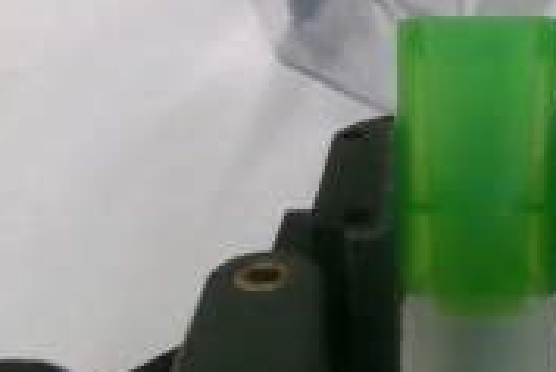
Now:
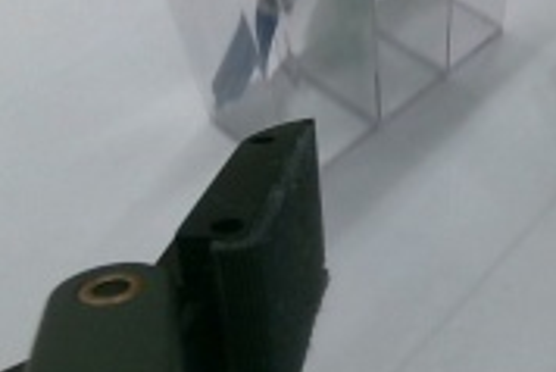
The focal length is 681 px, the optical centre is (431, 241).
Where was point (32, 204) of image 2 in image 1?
[124, 191]
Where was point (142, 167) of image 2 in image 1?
[222, 127]
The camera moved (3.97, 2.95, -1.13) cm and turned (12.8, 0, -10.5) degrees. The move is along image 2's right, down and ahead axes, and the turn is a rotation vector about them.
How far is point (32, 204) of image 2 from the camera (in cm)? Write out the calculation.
Match in image 1: (124, 191)
Lens distortion: small
With the camera's turn undone = (124, 191) rotated by (-12.8, 0, 10.5) degrees = (124, 288)
Shift in x = 124 - 32 = 92 px
Pixels from centre = 124 - 431 = -307 px
Depth = (focal length * move right - pixels from centre * move ahead) / shift = (681 * 3.97 - (-307) * (-1.13)) / 92 = (2703.57 - 346.91) / 92 = 2356.66 / 92 = 25.6 cm
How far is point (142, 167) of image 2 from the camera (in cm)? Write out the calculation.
Match in image 1: (222, 127)
Lens distortion: small
With the camera's turn undone = (222, 127) rotated by (-12.8, 0, 10.5) degrees = (236, 244)
Shift in x = 236 - 142 = 94 px
Pixels from centre = 236 - 431 = -195 px
Depth = (focal length * move right - pixels from centre * move ahead) / shift = (681 * 3.97 - (-195) * (-1.13)) / 94 = (2703.57 - 220.35) / 94 = 2483.22 / 94 = 26.4 cm
